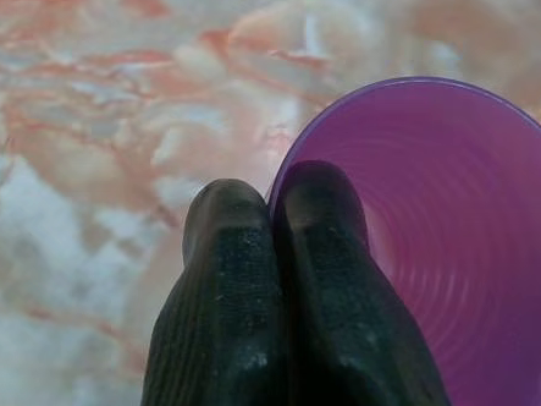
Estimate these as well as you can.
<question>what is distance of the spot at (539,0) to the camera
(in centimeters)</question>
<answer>About 31.7 centimeters</answer>
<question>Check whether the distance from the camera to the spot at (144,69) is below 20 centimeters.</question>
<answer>No</answer>
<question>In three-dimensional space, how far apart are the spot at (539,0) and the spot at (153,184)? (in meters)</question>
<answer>About 0.273 meters</answer>
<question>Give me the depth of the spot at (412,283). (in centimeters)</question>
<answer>About 15.3 centimeters</answer>
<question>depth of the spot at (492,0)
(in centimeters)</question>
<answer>About 31.0 centimeters</answer>
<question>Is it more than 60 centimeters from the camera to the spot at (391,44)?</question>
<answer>No</answer>
